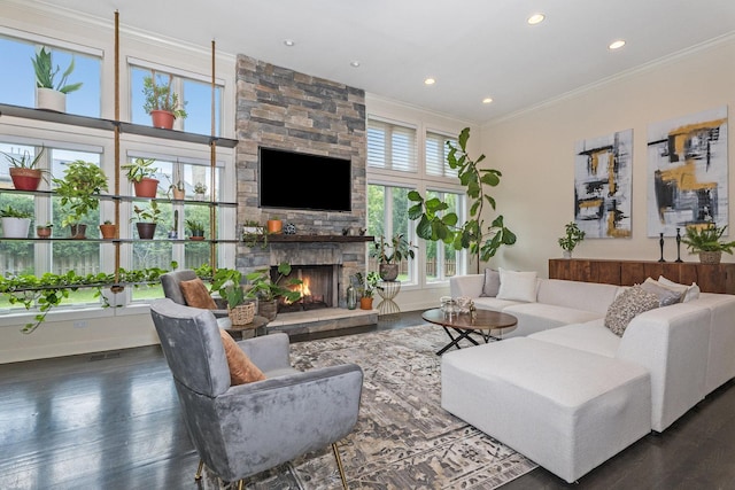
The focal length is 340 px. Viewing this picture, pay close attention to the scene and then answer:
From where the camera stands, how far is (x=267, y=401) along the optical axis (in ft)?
4.66

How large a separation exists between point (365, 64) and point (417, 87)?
44.2 inches

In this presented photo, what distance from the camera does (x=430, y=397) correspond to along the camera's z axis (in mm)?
2764

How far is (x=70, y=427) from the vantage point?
2.34m

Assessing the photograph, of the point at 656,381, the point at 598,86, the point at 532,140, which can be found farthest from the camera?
the point at 532,140

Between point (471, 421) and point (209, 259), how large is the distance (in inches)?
153

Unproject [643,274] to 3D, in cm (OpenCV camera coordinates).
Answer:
(354, 38, 441)

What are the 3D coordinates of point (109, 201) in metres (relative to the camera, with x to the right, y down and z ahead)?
(-3.03, -0.51, 4.04)

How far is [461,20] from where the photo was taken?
3.86 m

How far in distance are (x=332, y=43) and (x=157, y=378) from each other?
14.0ft

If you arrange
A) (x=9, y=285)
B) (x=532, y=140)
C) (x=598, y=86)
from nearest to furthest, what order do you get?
1. (x=9, y=285)
2. (x=598, y=86)
3. (x=532, y=140)

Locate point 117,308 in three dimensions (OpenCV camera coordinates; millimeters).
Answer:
(-2945, 745, 4051)

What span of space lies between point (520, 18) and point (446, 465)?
4.37 metres

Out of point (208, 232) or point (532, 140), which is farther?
point (532, 140)

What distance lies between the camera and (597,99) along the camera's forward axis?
17.7 ft

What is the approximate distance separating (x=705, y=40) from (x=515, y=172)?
3009 mm

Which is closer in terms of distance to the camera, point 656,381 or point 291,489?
point 291,489

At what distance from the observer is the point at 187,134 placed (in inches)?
165

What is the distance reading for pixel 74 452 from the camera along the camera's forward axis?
6.75ft

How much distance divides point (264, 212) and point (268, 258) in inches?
26.2

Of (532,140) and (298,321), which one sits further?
(532,140)

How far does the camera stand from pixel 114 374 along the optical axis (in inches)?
128

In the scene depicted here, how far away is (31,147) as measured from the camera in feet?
12.1
